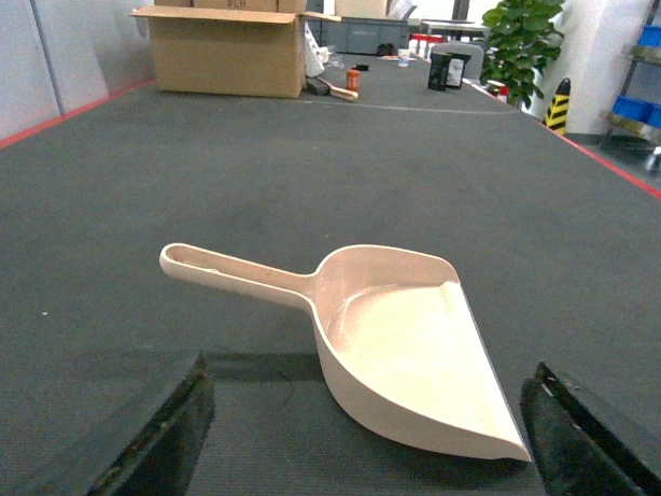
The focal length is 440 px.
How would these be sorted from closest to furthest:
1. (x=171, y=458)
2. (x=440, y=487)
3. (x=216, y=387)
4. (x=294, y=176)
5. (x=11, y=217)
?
(x=171, y=458) → (x=440, y=487) → (x=216, y=387) → (x=11, y=217) → (x=294, y=176)

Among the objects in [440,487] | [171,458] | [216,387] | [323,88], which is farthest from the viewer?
[323,88]

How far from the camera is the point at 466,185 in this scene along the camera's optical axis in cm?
81.3

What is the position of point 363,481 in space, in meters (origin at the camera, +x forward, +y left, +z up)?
(0.288, -0.022, -0.160)

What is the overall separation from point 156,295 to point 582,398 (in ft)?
1.473

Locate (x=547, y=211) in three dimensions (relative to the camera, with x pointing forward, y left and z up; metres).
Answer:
(0.726, -0.367, 0.062)

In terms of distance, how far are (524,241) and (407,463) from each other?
426 mm

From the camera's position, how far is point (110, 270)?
504 mm

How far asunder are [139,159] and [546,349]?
2.537ft

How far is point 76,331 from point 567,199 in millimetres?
781

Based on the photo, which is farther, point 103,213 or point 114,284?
point 103,213

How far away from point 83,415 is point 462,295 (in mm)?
370

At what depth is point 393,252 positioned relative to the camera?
1.527 ft

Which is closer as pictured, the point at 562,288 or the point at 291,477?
the point at 291,477

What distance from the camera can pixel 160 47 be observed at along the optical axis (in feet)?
4.442

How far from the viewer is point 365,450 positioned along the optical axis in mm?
309

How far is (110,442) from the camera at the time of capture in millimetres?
69

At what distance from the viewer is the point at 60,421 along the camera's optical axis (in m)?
0.323

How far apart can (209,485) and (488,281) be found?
0.377 metres

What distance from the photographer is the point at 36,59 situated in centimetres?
101.6

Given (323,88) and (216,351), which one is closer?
(216,351)

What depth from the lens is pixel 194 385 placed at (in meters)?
0.089

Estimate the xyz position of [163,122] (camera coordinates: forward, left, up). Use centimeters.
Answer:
(109.5, 41.6, 31.4)
